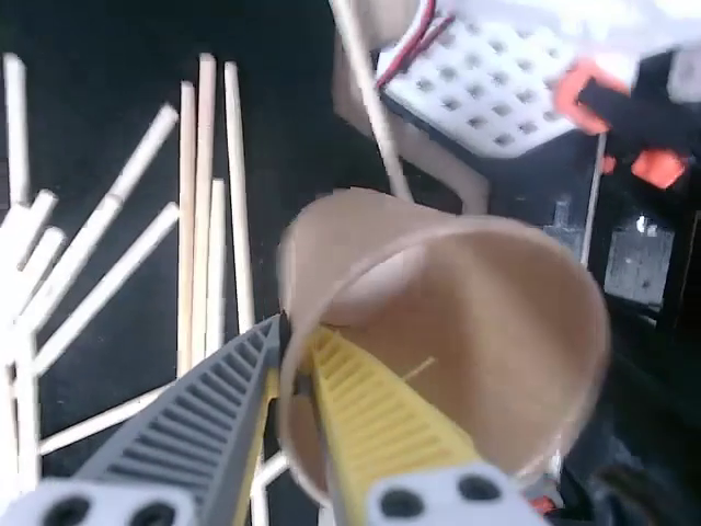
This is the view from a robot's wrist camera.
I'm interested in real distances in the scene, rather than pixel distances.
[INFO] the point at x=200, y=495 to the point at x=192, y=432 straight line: 1.5 cm
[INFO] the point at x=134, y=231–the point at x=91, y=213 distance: 2.5 cm
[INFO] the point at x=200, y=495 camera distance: 7.8 cm
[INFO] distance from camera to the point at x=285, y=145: 22.0 cm
